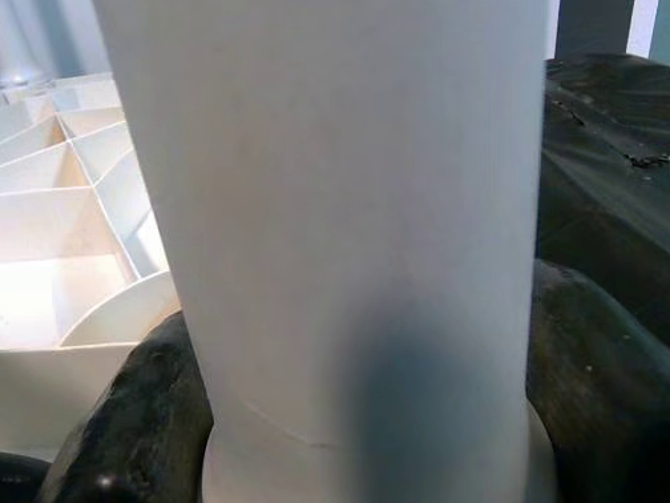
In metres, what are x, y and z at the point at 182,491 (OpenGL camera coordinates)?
(-0.017, -0.027, -0.060)

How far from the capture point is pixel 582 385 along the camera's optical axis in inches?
2.43

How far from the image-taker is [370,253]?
51 mm

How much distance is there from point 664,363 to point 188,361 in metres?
0.054

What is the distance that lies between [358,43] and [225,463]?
49mm

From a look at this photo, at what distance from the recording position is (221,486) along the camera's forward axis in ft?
0.210

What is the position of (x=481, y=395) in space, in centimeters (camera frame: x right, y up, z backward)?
(1.5, -1.5, -5.7)

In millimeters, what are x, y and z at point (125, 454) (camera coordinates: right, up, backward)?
(-22, -22, -56)

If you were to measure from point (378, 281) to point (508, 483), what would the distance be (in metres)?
0.030

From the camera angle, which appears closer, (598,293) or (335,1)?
(335,1)

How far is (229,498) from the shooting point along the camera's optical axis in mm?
63

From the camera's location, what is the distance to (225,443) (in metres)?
0.063

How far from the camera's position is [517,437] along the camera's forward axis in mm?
63

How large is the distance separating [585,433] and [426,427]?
2.0 centimetres

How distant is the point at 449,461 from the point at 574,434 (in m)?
0.016

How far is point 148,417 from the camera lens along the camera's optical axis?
0.198ft

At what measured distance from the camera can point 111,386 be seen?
0.066m

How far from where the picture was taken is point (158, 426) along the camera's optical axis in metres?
0.060
